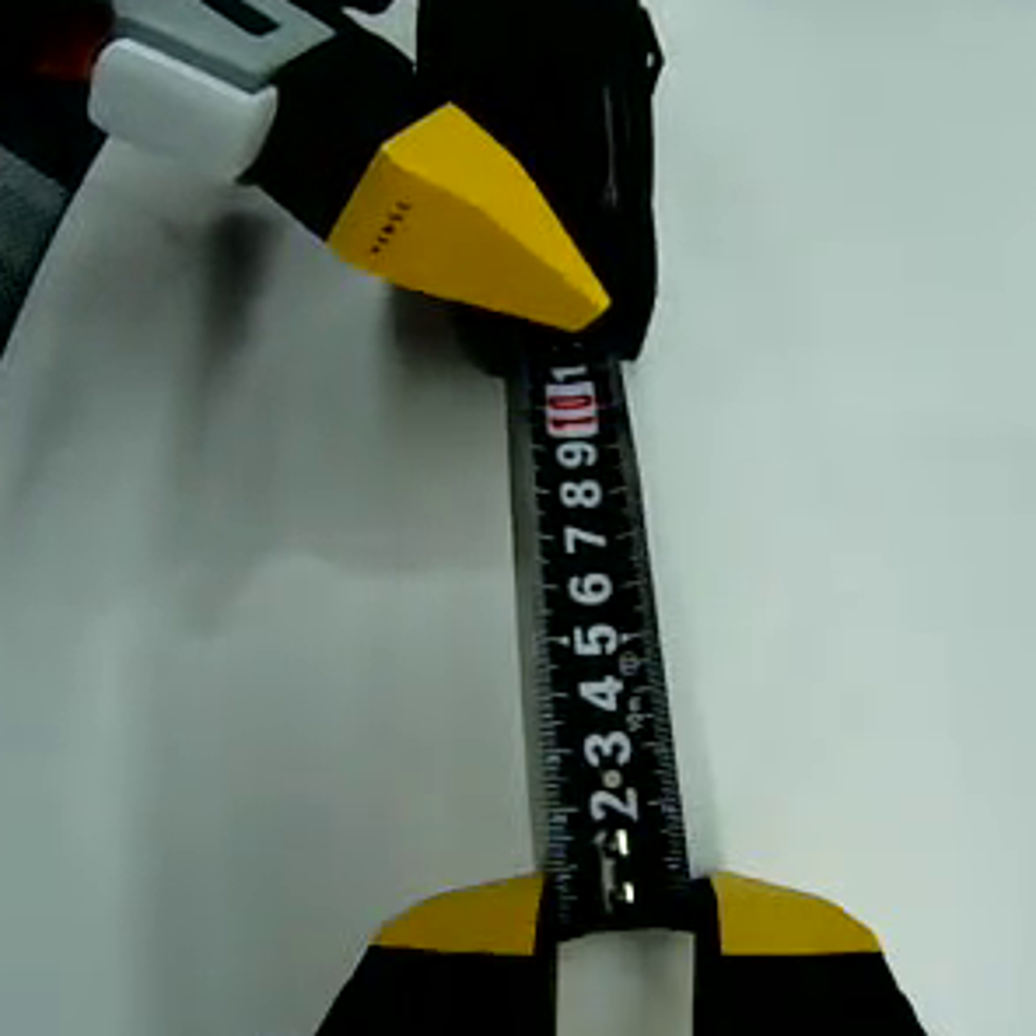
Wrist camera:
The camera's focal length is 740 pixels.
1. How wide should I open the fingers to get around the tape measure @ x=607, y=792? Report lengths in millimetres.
21 millimetres
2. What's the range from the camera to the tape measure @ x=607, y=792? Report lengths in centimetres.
11.1 centimetres
